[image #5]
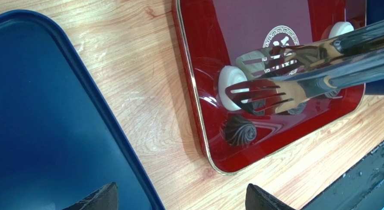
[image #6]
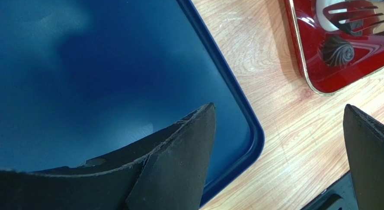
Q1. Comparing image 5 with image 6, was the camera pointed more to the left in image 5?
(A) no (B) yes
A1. A

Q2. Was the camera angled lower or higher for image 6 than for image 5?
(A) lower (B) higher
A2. A

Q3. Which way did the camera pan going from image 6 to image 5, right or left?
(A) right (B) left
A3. A

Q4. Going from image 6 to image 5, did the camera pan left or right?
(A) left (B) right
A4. B

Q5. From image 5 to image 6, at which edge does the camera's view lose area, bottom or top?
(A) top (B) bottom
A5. A

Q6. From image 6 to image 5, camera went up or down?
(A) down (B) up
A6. B

